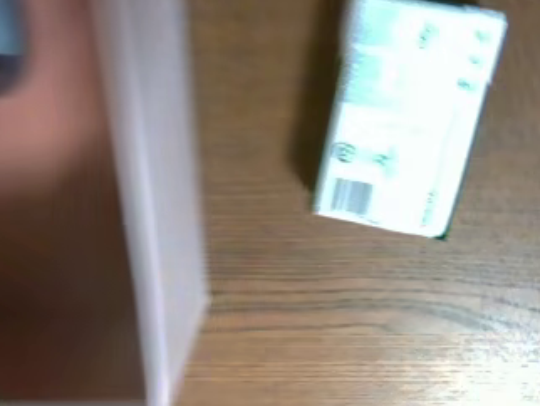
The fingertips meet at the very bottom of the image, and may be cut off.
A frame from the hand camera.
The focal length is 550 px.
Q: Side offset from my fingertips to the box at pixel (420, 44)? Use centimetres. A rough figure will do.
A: 6 centimeters to the right
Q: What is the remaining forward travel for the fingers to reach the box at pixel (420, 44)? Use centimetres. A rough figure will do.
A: approx. 13 centimeters
